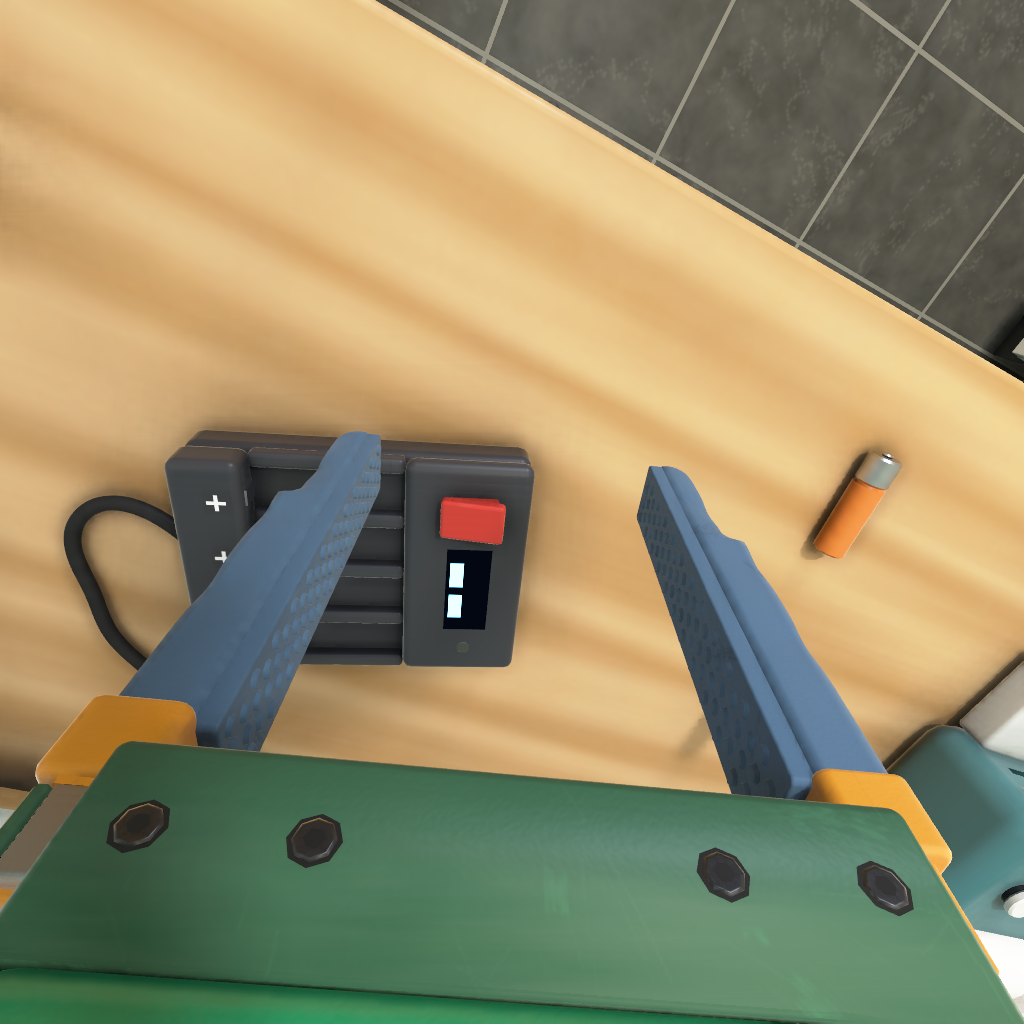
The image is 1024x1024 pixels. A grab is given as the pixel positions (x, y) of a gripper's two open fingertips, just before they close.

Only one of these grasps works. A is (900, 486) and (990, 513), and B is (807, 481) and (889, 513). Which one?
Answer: B

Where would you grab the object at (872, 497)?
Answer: [[817, 490], [879, 506]]

